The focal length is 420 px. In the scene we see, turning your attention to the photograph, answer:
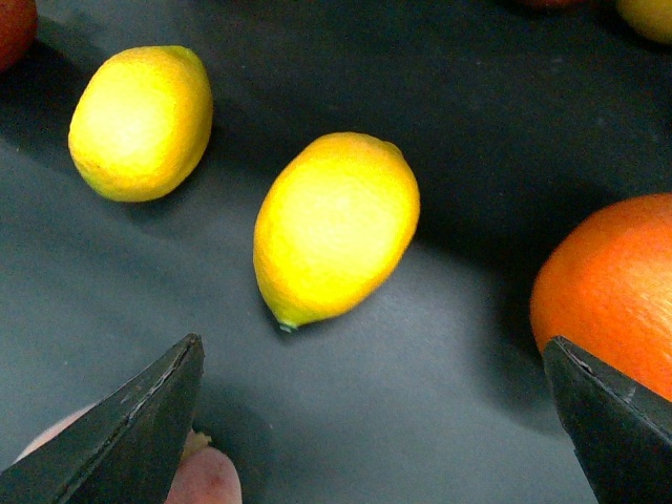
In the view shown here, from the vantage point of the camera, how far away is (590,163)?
22.5cm

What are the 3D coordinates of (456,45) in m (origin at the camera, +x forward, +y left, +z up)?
(0.247, -0.072, 0.126)

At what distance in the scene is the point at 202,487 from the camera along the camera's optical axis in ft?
0.49

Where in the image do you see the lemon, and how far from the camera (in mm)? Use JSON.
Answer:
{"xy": [336, 225], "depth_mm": 152}

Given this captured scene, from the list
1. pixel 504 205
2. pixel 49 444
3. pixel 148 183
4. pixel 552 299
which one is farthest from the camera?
pixel 504 205

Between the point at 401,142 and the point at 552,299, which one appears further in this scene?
the point at 401,142

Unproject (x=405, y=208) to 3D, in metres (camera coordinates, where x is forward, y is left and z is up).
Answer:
(0.162, -0.027, 0.019)

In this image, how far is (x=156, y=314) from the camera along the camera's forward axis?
0.20m

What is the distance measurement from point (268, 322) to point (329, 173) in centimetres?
8.2

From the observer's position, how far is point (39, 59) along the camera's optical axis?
0.23 meters

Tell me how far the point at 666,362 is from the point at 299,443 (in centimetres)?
14.1

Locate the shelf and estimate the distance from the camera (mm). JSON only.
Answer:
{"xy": [473, 95], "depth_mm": 240}

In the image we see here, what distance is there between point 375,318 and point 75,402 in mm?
142

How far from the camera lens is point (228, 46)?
0.24 m

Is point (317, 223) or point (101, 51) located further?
point (101, 51)

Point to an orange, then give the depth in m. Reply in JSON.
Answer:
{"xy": [609, 295], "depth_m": 0.135}

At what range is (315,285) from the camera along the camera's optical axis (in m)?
0.15

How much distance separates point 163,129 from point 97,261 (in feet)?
0.25

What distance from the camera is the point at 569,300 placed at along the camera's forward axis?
0.476 ft

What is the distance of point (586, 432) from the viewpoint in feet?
0.28
